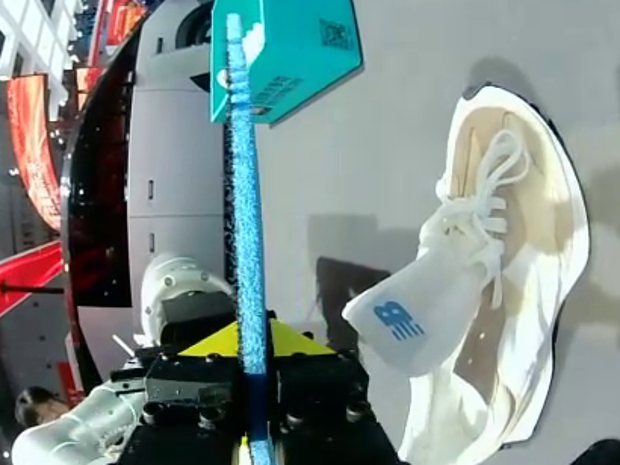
distance from camera to the tongue at (x=401, y=320)? I need it in centimeters. Roughly is fine. Tell me briefly.
It's 15 centimetres away.
Would you say the spot at pixel (x=191, y=246) is behind the spot at pixel (x=443, y=285), depth-wise, from the camera's view?
yes
When you look at this photo, can you tell me which of the two, the spot at pixel (x=213, y=185) or the spot at pixel (x=37, y=94), is positioned farther away from the camera that took it? Tell me briefly.
It's the spot at pixel (x=37, y=94).
Which sits closer to the camera, the spot at pixel (x=179, y=282) or the spot at pixel (x=275, y=290), in this frame? Tell me briefly.
the spot at pixel (x=179, y=282)
How much distance lies between the tongue at (x=401, y=320) and the spot at pixel (x=213, y=185), point to point? I need it in centimeters. Roughly is fine. Tell me briefly.
Roughly 252 centimetres.
Measure the straight-line distance from the spot at pixel (x=443, y=285) to the spot at pixel (x=191, y=246). I need it in centimeters. Roughly is fine. Tell me briefly.
~250 centimetres
The spot at pixel (x=179, y=282) to the spot at pixel (x=275, y=290), how far? I need it in centimeters. Roughly is fine. Tell me briefly.
Best guess: 50 centimetres.
